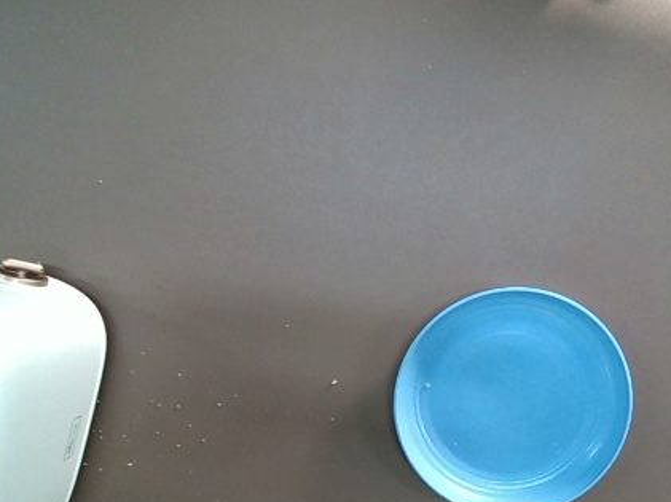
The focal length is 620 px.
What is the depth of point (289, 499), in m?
0.555
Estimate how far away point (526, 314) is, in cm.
52.0
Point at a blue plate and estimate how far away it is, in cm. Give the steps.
Position in the image: (514, 389)
Endpoints: (394, 402), (631, 402)
Size in pixels = 631 − 394 = 237 px
Physical size ≈ 19.9 cm
Depth = focal length × physical size / size in pixels = 620 × 19.9 / 237 = 52.1 cm
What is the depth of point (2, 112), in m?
0.505
